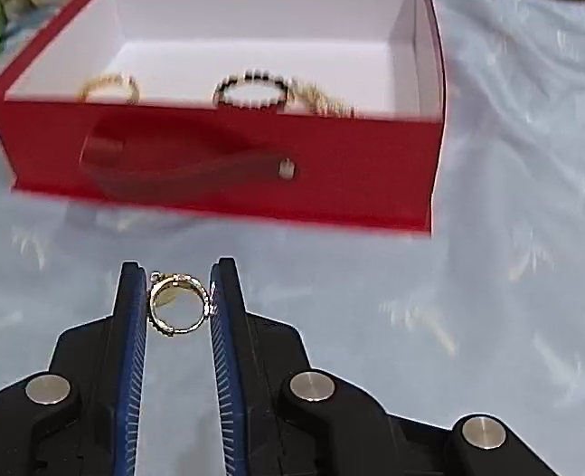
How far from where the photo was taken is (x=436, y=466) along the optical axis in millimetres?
73

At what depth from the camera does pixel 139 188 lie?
0.34m

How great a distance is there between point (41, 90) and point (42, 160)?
8.4cm

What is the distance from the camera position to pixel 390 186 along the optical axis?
35.4 cm

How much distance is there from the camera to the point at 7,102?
35.1 centimetres

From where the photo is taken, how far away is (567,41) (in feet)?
1.63

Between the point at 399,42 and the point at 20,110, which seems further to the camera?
the point at 399,42

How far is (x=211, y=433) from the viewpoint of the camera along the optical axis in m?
0.27

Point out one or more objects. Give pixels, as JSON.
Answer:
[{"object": "gold ring", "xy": [176, 302]}]

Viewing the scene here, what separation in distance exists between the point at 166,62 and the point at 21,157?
0.666 feet

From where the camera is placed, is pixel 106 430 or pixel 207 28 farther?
pixel 207 28

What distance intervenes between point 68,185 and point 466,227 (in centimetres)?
29.3

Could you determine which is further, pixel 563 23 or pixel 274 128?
pixel 563 23

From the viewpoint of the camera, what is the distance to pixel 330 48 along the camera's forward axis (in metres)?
0.54

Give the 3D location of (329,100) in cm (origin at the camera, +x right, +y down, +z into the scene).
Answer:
(3.4, -11.7, 47.7)

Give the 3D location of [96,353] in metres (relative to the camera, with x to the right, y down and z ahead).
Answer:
(-0.031, 0.019, 0.086)

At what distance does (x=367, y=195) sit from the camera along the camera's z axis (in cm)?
36.2

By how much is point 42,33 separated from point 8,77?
0.206ft
